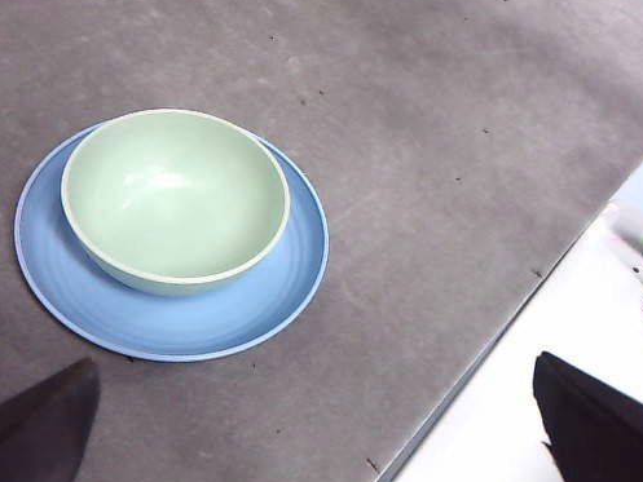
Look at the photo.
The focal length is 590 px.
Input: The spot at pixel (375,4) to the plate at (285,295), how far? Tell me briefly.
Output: Best guess: 0.405 m.
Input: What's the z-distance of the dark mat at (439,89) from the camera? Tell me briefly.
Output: 0.595 m from the camera.
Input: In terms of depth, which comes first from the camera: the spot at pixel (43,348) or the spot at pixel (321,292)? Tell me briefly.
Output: Going with the spot at pixel (43,348).
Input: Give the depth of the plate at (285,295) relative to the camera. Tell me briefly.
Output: About 0.403 m.
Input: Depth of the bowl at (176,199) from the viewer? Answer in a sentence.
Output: It's 0.429 m away.
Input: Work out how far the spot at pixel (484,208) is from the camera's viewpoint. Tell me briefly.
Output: About 0.512 m.
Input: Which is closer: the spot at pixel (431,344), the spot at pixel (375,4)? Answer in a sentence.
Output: The spot at pixel (431,344) is closest.
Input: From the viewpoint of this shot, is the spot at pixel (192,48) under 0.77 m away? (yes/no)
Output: Yes.
